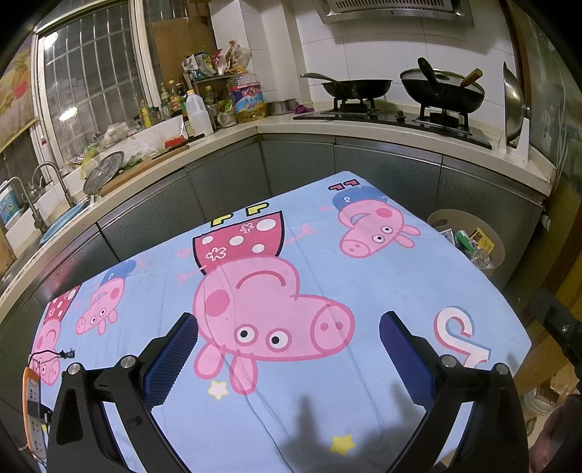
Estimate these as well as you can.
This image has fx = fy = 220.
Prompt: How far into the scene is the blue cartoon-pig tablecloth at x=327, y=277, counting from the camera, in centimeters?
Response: 33.5 centimeters.

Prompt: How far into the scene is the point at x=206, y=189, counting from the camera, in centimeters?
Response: 81.4 centimeters.

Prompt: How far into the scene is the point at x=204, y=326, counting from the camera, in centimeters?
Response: 29.9 centimeters.

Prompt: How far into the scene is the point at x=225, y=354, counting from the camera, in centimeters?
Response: 26.3 centimeters.

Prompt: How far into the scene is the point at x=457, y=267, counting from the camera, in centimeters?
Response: 29.6 centimeters.

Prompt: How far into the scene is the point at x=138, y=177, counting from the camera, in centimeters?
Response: 60.5 centimeters.

